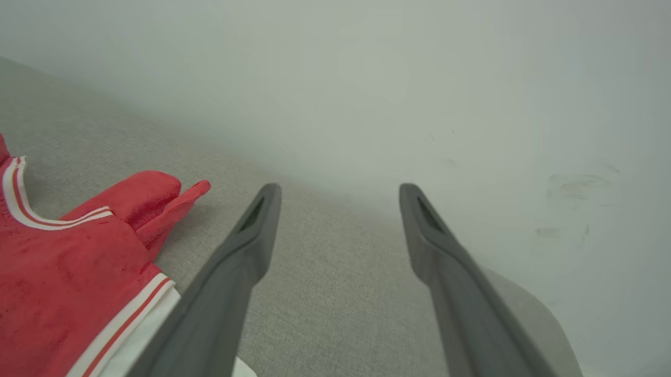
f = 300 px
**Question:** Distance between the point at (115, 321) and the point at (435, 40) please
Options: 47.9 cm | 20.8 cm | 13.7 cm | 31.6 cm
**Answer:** 47.9 cm

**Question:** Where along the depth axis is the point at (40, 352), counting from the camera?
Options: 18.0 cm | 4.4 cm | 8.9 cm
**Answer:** 18.0 cm

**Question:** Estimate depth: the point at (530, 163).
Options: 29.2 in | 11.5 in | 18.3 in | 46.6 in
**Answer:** 18.3 in

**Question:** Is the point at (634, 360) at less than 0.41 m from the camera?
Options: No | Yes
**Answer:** No

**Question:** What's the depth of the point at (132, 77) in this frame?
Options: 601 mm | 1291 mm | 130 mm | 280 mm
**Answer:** 601 mm

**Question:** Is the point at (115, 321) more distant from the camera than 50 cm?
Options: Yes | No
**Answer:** No

